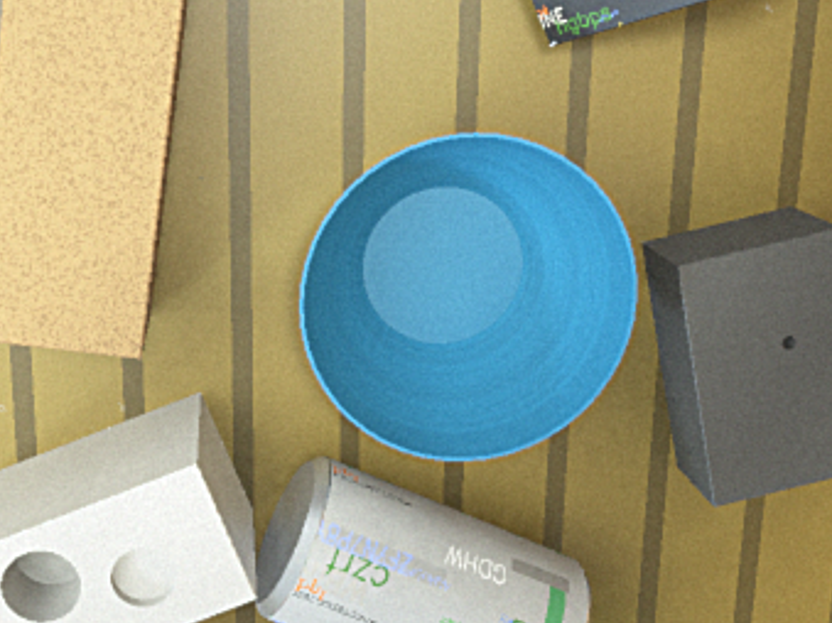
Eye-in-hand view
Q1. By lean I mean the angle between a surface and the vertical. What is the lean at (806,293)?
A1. 90°

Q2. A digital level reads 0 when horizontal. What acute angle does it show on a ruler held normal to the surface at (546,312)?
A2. 33°

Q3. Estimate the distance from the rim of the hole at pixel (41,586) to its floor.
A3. 27 millimeters

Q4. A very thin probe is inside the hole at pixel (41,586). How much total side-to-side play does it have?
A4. 28 millimeters

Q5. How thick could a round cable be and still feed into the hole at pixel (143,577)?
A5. 23 millimeters

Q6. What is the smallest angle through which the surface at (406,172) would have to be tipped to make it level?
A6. 60°

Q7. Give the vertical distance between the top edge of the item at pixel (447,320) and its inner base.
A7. 53 millimeters

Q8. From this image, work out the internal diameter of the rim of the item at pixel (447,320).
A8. 119 millimeters

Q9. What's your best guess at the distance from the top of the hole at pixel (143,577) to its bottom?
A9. 5 millimeters

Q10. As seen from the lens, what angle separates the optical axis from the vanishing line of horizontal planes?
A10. 71°

